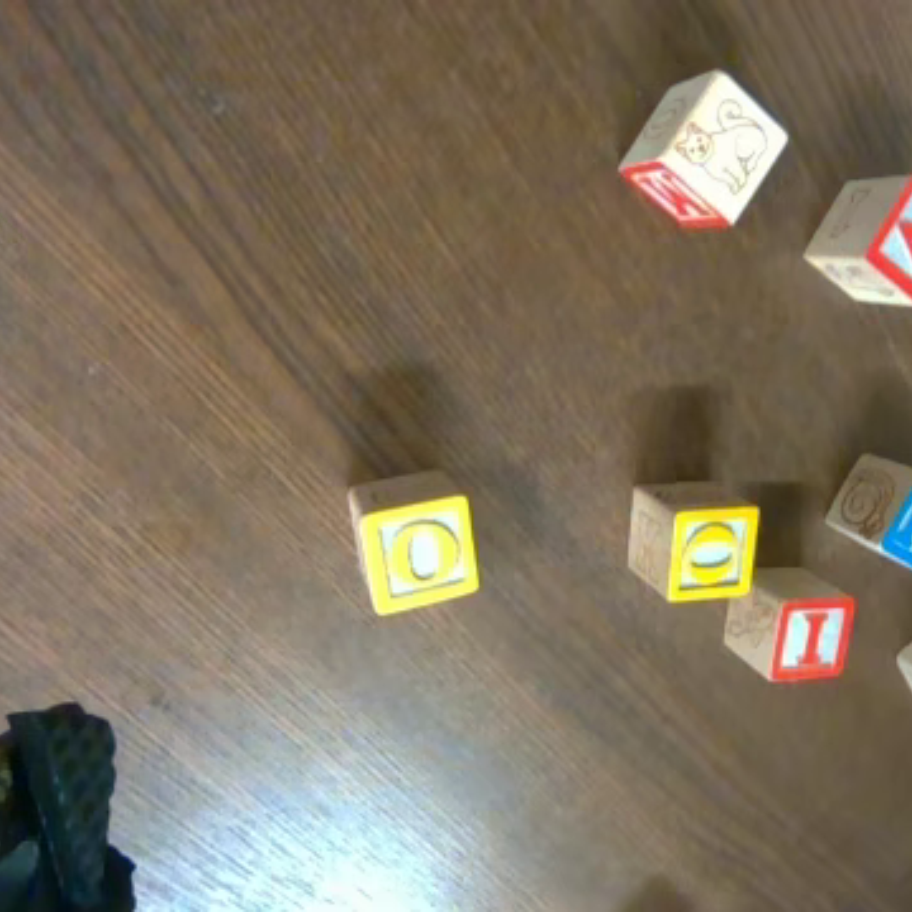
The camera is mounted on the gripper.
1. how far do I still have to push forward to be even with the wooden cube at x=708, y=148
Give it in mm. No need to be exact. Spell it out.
One hundred seventy-three millimetres.
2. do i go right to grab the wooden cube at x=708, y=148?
Yep.
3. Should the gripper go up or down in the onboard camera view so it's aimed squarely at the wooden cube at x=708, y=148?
Up.
